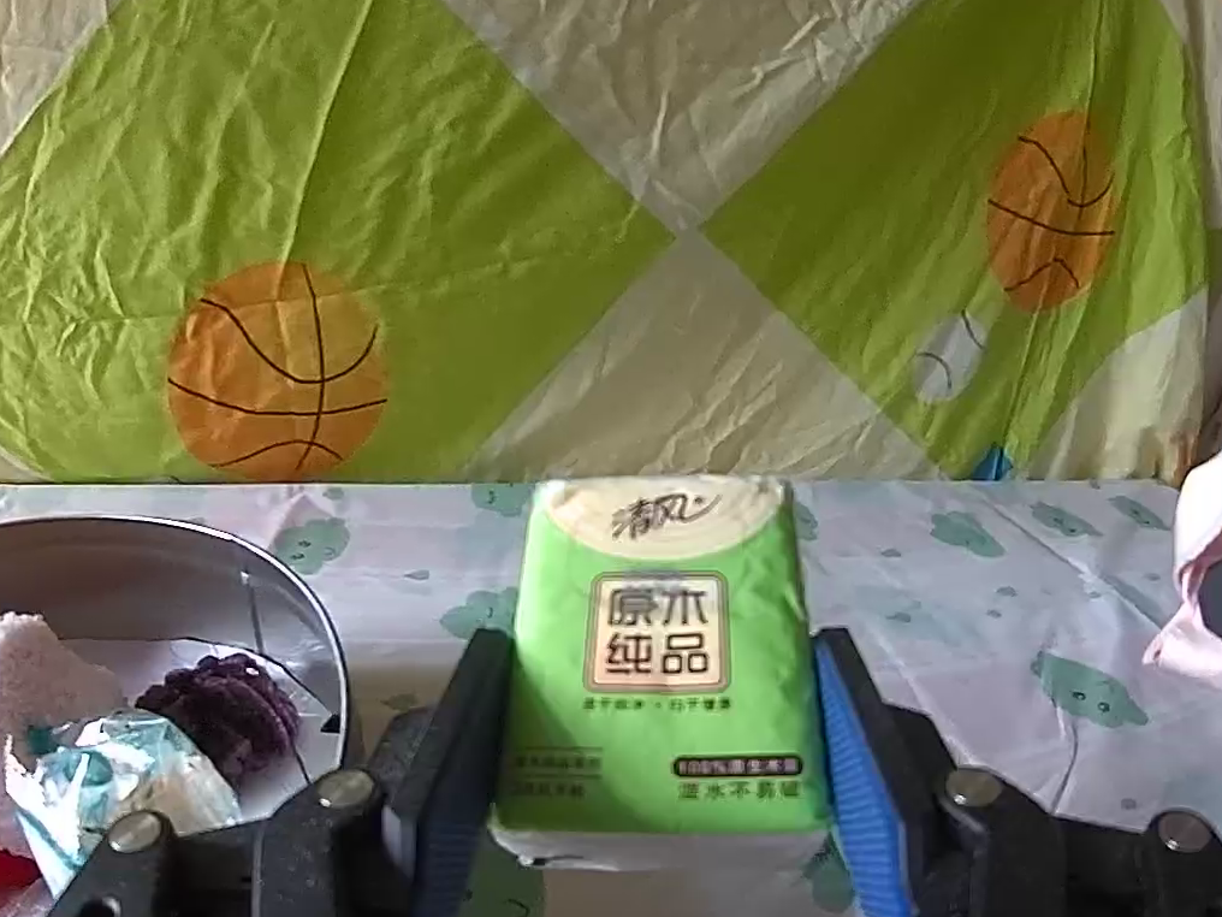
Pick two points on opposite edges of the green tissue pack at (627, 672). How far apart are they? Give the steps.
Physical size ≈ 4.6 cm
Endpoints: (513, 676), (810, 668)
Size in pixels = √((810 − 513)² + (676 − 668)²) = 297 px
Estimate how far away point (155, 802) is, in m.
0.116
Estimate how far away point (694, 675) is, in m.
0.108
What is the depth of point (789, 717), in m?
0.103
